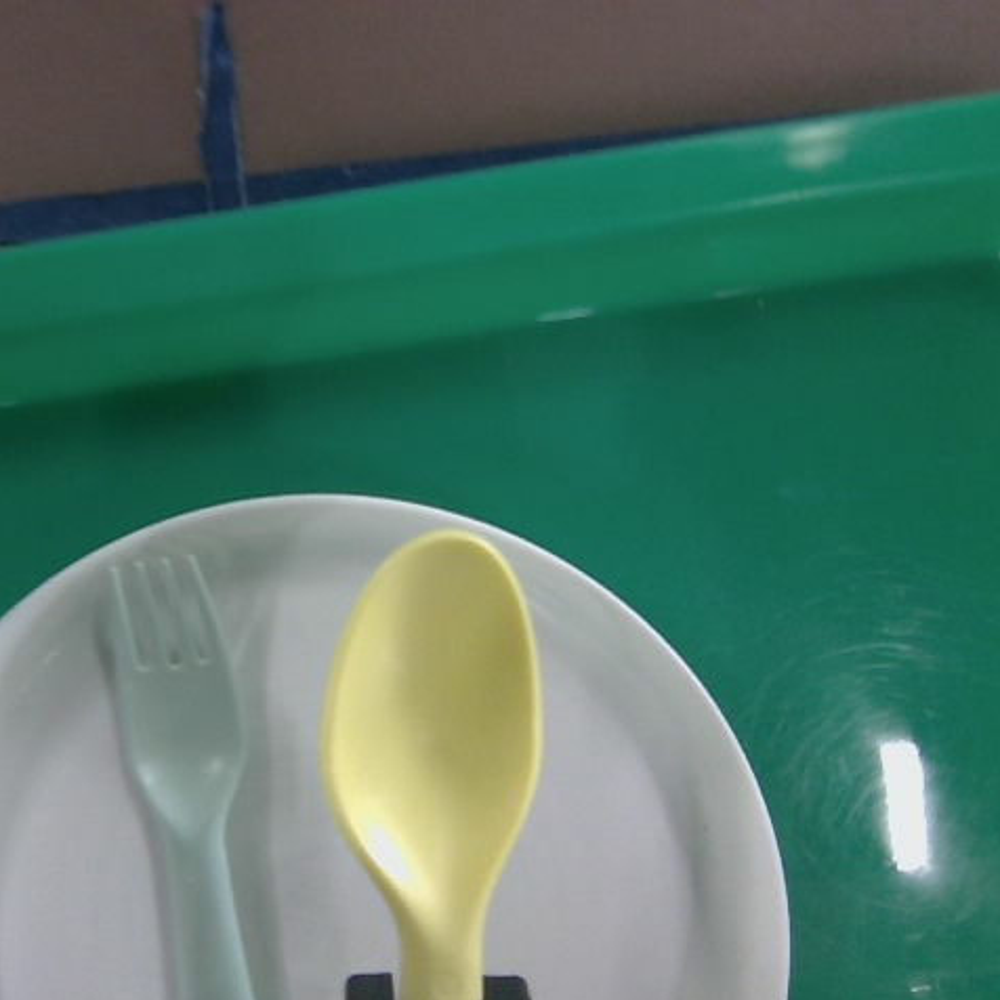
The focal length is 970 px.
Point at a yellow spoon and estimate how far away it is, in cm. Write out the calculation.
Position in the image: (431, 725)
Edges: (322, 768), (540, 768)
Apparent size = 540 − 322 = 218 px
Physical size ≈ 3.5 cm
Distance = focal length × physical size ÷ apparent size = 970 × 3.5 ÷ 218 = 15.6 cm
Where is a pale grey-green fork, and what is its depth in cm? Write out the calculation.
Position in the image: (183, 759)
Edges: (140, 794), (243, 772)
Apparent size = √((243 − 140)² + (794 − 772)²) = 105 px
Physical size ≈ 2.2 cm
Distance = focal length × physical size ÷ apparent size = 970 × 2.2 ÷ 105 = 20.3 cm
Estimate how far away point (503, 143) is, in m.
0.208
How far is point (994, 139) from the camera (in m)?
0.177
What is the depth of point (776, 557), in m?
0.213
